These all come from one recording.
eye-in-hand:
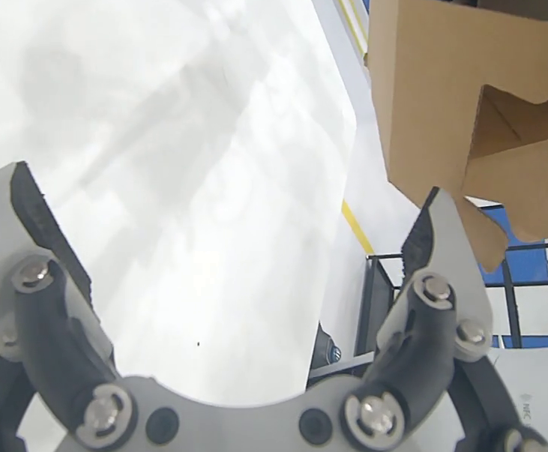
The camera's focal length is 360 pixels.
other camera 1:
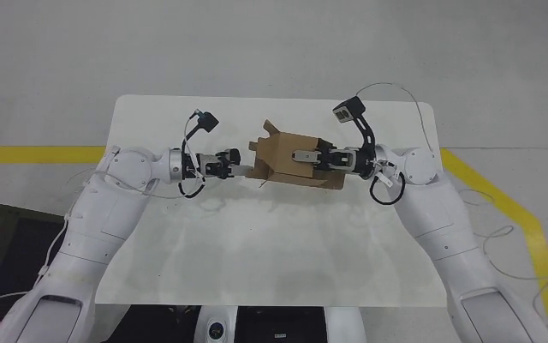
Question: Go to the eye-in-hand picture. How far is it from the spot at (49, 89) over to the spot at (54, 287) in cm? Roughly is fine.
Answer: 17 centimetres.

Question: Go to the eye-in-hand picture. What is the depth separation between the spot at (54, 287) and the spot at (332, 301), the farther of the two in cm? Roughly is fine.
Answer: 190 centimetres.

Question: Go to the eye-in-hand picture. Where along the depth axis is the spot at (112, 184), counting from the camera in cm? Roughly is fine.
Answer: 22 centimetres.

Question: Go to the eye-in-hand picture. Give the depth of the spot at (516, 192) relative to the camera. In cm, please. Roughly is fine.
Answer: 15 centimetres.

